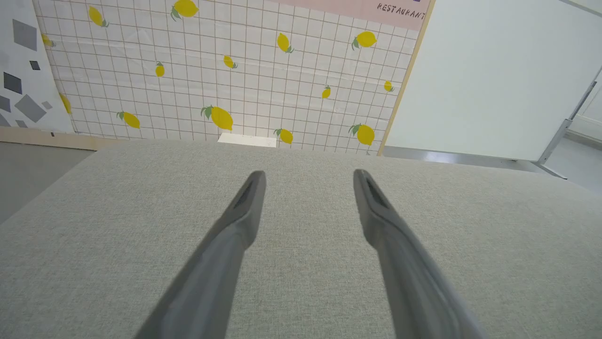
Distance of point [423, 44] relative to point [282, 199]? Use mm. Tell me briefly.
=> Point [423, 44] lies at a distance from point [282, 199] of about 995 mm.
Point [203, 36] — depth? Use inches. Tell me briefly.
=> In this image, the depth of point [203, 36] is roughly 29.0 in.
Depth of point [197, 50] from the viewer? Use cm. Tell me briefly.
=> Point [197, 50] has a depth from the camera of 75.6 cm.
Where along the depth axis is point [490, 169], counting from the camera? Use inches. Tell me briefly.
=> The camera is separated from point [490, 169] by 19.7 in.
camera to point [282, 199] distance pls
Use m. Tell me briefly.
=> The distance between the lens and point [282, 199] is 0.296 m.
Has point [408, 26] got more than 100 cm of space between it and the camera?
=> no
